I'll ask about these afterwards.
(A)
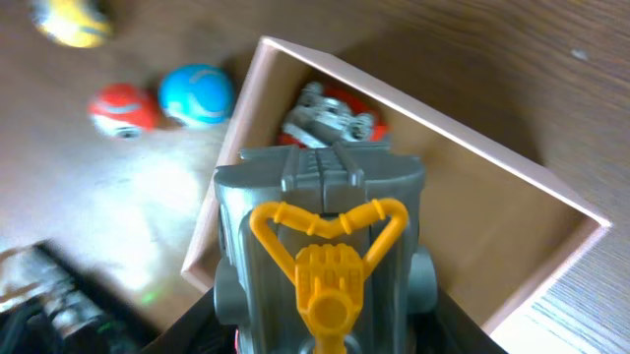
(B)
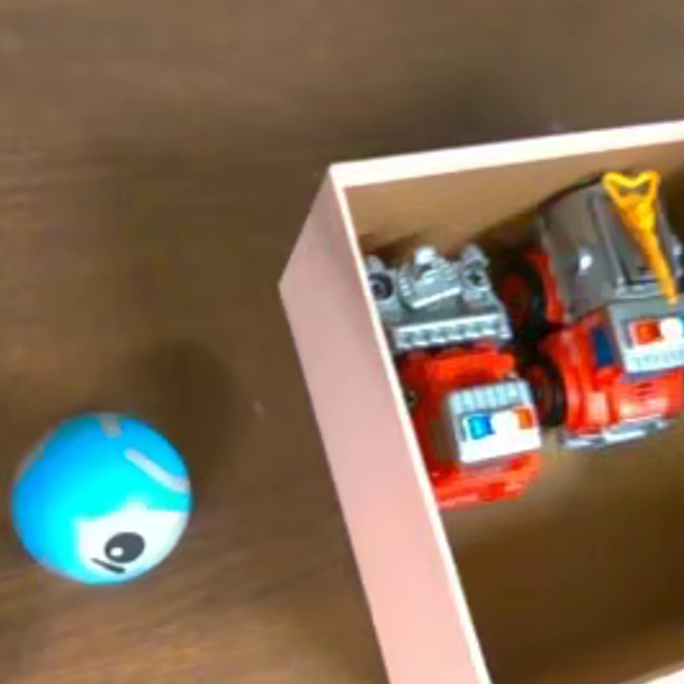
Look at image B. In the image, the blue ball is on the left.
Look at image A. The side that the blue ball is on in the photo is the left.
